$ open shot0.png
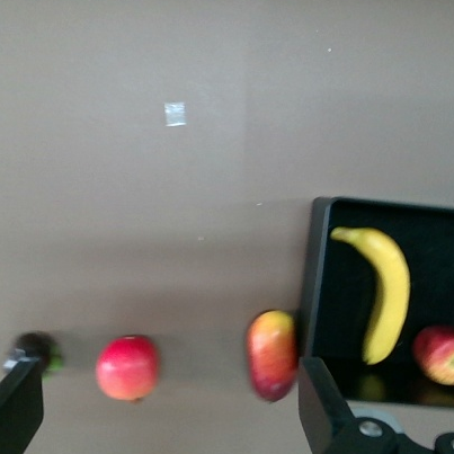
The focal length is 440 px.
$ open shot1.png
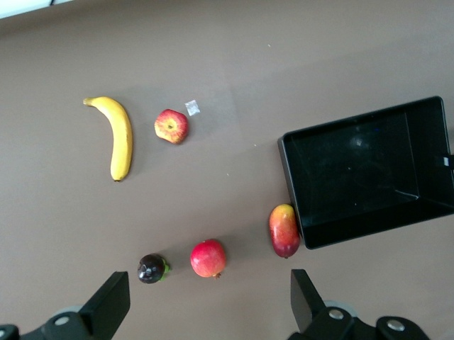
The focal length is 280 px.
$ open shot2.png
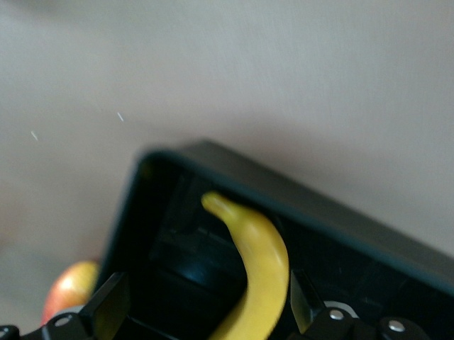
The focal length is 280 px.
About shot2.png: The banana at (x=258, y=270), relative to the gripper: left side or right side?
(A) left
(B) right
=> (B)
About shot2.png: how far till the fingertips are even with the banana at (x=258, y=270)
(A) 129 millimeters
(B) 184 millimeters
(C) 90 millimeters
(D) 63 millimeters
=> (D)
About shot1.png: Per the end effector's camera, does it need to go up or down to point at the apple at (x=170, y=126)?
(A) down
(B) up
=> (B)
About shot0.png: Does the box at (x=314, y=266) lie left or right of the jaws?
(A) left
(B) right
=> (B)
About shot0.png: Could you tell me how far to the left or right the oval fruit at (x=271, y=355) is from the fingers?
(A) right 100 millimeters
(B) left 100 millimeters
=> (A)
